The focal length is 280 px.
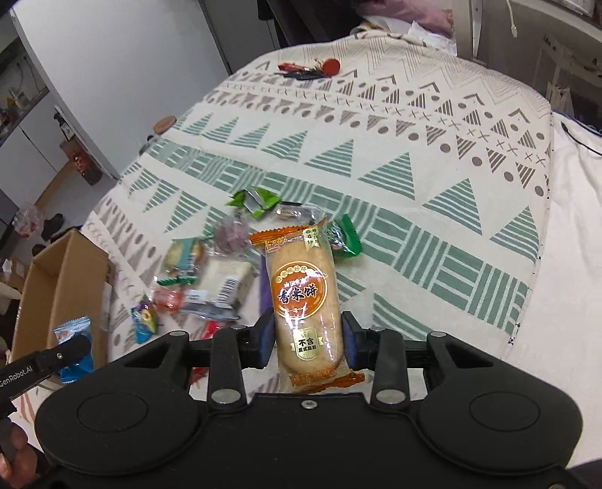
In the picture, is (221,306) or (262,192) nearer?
(221,306)

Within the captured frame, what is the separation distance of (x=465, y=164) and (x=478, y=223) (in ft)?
0.296

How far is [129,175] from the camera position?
0.491 metres

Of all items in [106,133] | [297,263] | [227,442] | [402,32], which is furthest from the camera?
[106,133]

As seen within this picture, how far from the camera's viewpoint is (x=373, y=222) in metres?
0.291

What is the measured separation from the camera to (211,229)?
0.355m

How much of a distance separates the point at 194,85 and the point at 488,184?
5.491 ft

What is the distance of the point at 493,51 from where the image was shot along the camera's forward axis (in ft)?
2.038

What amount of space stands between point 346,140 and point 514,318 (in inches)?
12.33

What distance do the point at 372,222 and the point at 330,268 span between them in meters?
0.167

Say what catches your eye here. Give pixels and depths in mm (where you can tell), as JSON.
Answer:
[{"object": "box", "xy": [72, 271], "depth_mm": 269}, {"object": "rice cracker pack", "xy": [305, 297], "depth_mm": 130}, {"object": "blue packet", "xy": [76, 370]}, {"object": "spread", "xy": [414, 151], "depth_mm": 335}]

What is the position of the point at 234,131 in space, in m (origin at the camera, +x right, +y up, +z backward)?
(-0.137, 0.209, -0.467)

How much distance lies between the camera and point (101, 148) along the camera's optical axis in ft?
3.590

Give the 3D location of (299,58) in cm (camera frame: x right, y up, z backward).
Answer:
(-2.5, 45.8, -57.2)

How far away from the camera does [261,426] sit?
48 millimetres

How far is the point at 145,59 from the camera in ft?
3.431

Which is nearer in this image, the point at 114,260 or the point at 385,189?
the point at 385,189

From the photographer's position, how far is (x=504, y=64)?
0.632 metres
